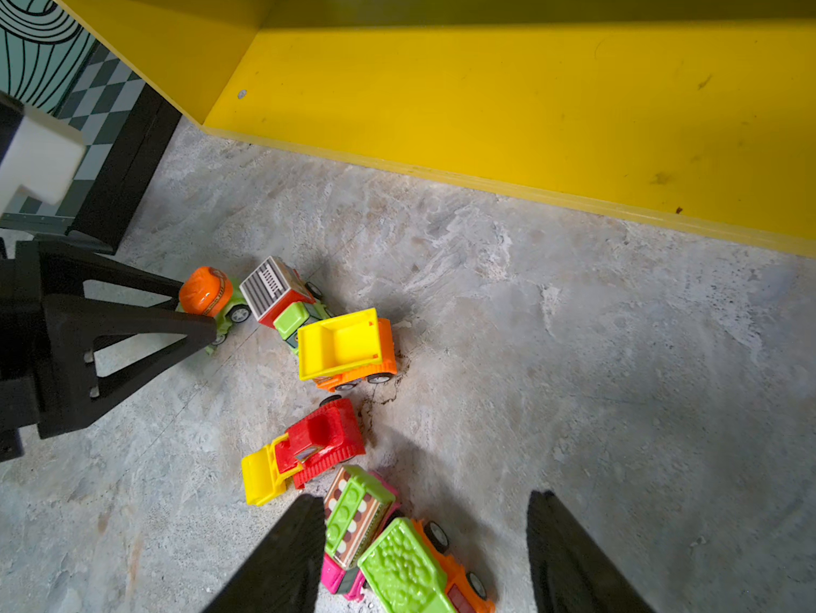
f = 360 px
The vehicle at (x=321, y=441) lies roughly 87 millimeters from the fingertips.
